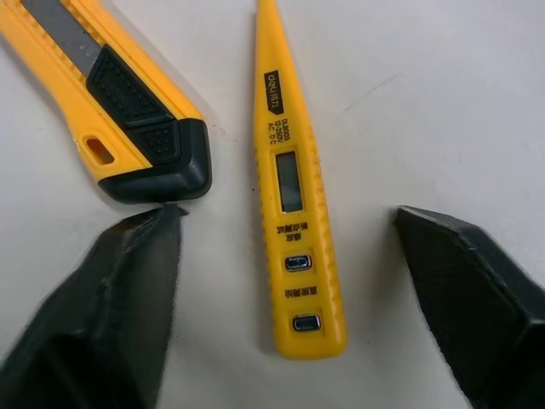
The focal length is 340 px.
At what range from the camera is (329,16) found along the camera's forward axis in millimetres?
116

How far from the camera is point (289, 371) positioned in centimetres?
9.3

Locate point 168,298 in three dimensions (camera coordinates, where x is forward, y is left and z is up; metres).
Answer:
(0.081, 0.025, -0.023)

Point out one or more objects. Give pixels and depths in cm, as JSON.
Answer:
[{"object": "knife", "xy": [110, 101], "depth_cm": 9.7}]

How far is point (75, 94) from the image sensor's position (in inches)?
3.86

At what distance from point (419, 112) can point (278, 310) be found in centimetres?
7.7

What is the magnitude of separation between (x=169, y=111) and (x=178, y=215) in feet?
0.099

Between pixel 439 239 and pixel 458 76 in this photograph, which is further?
pixel 458 76

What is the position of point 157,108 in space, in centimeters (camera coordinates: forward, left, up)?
(9.5, 3.3, 2.7)

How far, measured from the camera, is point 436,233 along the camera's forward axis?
0.251 feet

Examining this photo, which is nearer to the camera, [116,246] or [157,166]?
[116,246]

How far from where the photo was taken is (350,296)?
3.81 inches

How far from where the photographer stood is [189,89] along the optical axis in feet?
0.365

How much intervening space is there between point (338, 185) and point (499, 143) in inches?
2.13

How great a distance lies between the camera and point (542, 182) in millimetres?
103

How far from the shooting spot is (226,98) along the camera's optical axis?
11.0 cm

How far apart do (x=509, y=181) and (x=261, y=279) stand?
0.083m
